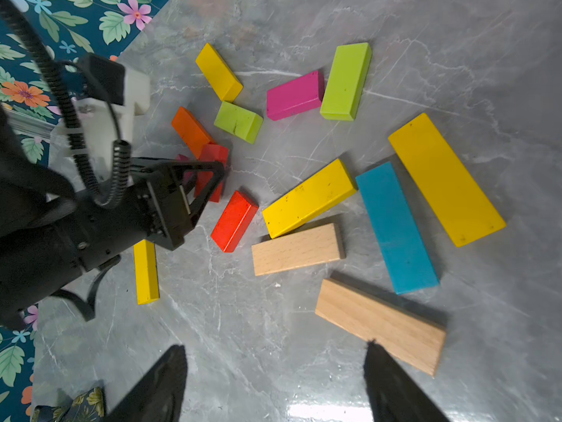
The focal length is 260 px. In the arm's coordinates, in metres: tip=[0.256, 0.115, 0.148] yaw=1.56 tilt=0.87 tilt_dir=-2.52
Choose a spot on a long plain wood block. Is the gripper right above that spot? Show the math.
Long plain wood block: pixel (380, 326)
Spot straight below the gripper: (362, 313)
Offset right in the image: about 0.012 m
Offset up in the image: about -0.008 m
Image right, in the arm's axes = (cos(yaw), sin(yaw)) = (cos(1.56), sin(1.56)) = (0.011, 1.000)
Image up, in the arm's axes = (-sin(yaw), cos(yaw)) = (-1.000, 0.011)
Move = offset right * image right + offset up * image up = 0.012 * (0.011, 1.000) + (-0.008) * (-1.000, 0.011) = (0.008, 0.012) m
Target = tip + move = (0.256, 0.115) + (0.008, 0.012) = (0.264, 0.127) m
Distance to move = sqrt(0.008^2 + 0.012^2) = 0.014 m
Lined up (within 0.02 m)? 0.014 < 0.02, so yes
